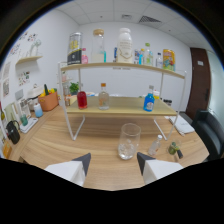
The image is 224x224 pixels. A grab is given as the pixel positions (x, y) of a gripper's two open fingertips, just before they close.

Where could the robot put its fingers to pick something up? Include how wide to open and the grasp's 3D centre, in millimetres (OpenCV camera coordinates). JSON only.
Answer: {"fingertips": [[117, 134], [142, 138]], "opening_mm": 85, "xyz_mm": [59, 78, 273]}

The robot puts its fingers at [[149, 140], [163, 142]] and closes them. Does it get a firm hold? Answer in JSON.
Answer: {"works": true}

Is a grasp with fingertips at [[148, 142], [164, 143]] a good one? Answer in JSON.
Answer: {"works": true}

